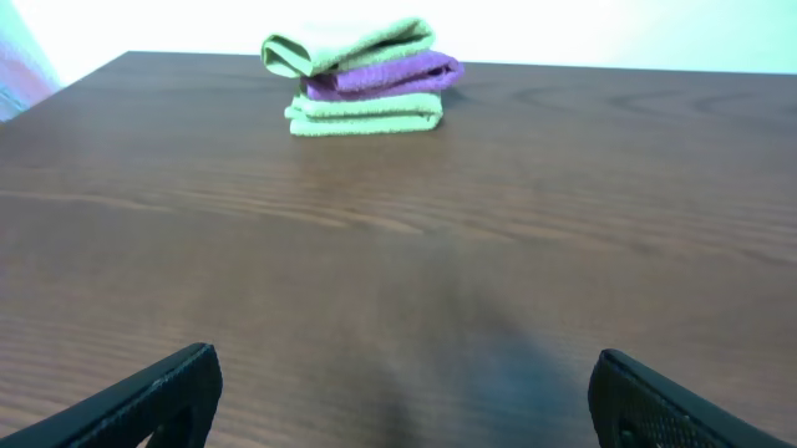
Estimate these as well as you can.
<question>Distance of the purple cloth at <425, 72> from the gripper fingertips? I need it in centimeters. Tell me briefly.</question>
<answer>I'd put it at 37.0 centimetres.</answer>
